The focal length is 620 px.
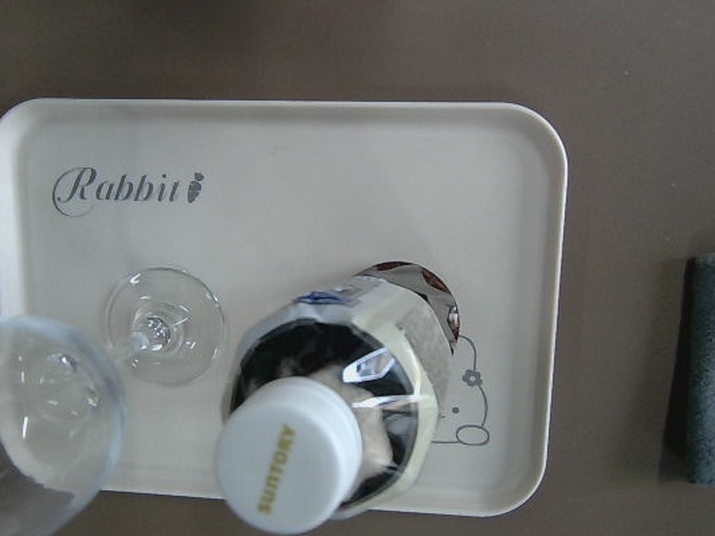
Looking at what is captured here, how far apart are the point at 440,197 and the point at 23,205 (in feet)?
0.759

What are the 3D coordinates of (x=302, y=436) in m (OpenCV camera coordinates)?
(-0.013, 0.039, 0.143)

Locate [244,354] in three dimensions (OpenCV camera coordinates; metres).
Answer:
(-0.034, 0.026, 0.187)

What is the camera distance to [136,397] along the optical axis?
1.169 ft

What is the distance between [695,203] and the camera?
0.320 m

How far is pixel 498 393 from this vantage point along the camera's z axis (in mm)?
340

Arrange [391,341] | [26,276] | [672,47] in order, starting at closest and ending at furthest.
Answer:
[391,341] → [672,47] → [26,276]

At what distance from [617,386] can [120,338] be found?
27.7cm

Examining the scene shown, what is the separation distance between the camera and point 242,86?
0.331m

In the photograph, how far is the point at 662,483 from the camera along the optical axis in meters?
0.341

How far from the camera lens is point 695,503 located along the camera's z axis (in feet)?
1.117

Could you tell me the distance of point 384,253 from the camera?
336mm

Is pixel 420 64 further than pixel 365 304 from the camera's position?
Yes

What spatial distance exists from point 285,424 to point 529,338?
0.724 ft

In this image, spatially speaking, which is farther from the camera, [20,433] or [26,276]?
[26,276]

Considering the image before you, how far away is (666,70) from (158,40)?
0.262 metres

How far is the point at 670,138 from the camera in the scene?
0.317 meters

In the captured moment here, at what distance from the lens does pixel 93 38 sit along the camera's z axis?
1.096 ft

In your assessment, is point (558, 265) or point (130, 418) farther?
point (130, 418)

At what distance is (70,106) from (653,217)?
315 mm

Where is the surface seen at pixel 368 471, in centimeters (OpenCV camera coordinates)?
(0.3, 5.4, 16.5)

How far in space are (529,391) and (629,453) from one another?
65 mm

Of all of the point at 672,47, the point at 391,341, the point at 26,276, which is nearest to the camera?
the point at 391,341
